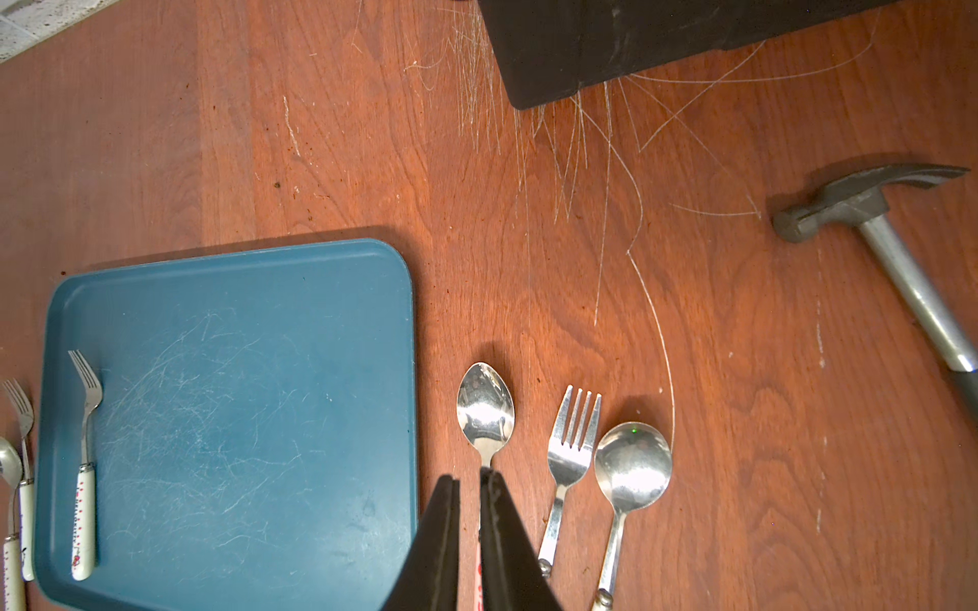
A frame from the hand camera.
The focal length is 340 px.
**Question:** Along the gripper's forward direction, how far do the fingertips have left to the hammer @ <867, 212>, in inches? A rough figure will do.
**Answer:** approx. 4in

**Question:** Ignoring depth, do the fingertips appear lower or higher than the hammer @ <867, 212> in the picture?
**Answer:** lower

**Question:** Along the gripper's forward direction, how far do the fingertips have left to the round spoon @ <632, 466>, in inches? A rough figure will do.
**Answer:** approx. 2in

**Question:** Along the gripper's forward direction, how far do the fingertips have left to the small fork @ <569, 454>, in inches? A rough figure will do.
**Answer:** approx. 3in

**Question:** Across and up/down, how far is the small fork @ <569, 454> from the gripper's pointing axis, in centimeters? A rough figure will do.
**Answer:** right by 5cm and down by 7cm

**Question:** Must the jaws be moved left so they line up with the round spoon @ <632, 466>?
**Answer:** no

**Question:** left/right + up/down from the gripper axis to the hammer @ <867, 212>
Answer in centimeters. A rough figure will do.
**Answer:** right by 17cm and up by 5cm

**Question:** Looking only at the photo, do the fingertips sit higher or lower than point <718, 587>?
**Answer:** higher

